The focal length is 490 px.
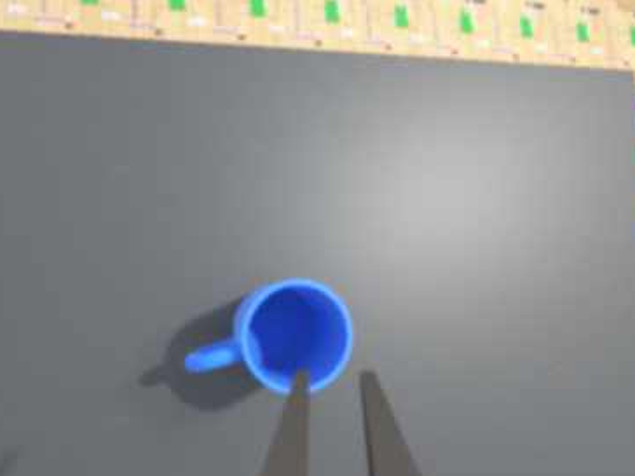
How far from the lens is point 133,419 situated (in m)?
0.355

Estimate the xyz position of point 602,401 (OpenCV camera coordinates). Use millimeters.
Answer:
(266, 153, 445)

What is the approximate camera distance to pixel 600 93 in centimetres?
49.0

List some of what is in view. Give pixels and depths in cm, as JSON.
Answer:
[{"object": "mug", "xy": [285, 335], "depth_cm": 38.4}]

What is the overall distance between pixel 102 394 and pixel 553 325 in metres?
0.388

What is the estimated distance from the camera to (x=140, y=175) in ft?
1.243

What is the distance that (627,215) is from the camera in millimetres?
478

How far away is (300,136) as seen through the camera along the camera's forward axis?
412 mm

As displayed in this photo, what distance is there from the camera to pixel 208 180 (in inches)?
15.35

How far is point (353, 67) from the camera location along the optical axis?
1.415 ft

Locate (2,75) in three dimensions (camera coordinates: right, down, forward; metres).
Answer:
(-0.233, -0.120, 0.366)

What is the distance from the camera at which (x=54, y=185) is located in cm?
36.4
